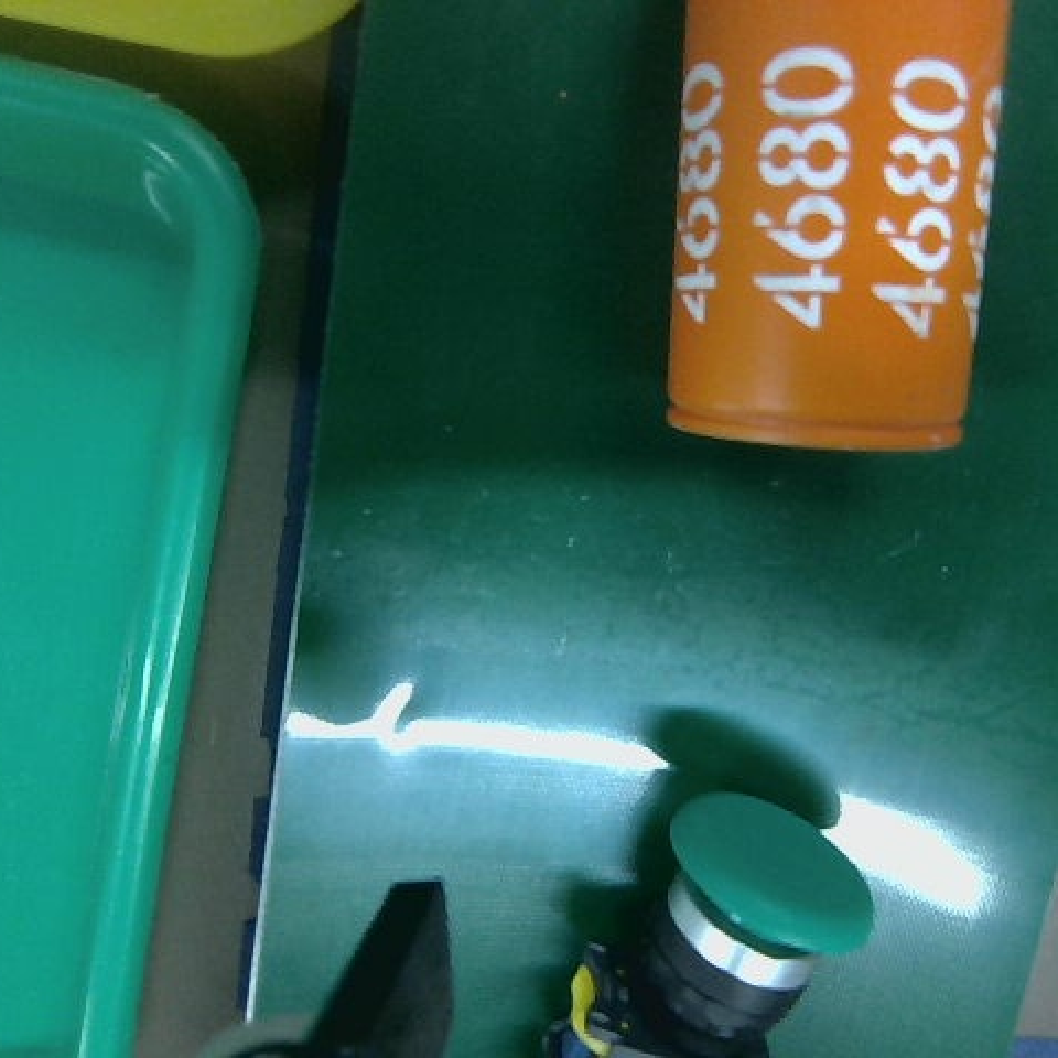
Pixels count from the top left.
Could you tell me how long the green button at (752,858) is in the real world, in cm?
3.6 centimetres
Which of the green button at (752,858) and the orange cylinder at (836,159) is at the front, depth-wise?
the orange cylinder
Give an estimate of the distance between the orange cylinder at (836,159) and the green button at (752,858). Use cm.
11.5 centimetres
